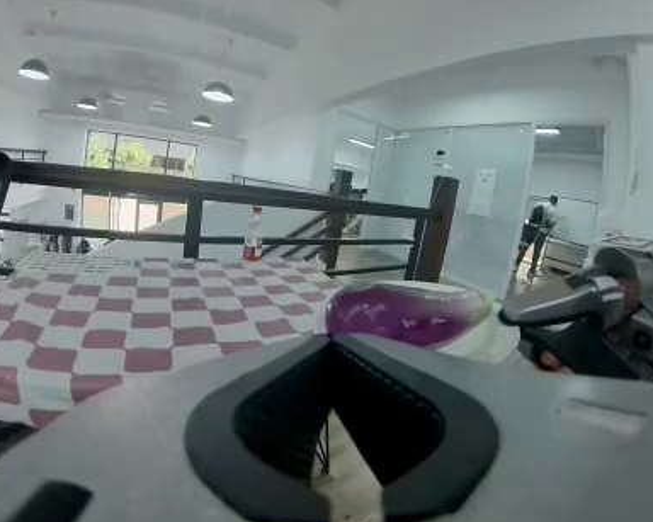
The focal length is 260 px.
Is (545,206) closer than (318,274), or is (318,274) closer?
(318,274)

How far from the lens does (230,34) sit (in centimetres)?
336.6

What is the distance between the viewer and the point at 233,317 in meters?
0.628

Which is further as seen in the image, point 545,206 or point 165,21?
point 545,206

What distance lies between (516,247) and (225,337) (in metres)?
3.813

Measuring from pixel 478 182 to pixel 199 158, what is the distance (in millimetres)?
6576

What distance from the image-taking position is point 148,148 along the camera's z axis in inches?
221.19

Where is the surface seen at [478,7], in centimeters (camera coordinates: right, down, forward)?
(126.1, -196.7, 126.7)

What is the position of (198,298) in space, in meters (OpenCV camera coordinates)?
(-0.350, 0.111, 0.672)

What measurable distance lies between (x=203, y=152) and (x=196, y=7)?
3859 mm

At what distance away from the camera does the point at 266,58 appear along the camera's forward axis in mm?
4163

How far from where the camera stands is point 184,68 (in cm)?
427.4

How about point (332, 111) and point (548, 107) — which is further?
point (332, 111)

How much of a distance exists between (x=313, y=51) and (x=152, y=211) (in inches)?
246.28

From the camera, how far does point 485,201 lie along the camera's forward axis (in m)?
3.385

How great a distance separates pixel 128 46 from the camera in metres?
3.194

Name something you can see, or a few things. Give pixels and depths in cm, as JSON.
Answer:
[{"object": "table", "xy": [113, 308], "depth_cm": 51.7}, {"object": "eggplant", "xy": [410, 313], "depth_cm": 16.2}]

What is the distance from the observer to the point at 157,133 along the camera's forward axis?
5528 millimetres
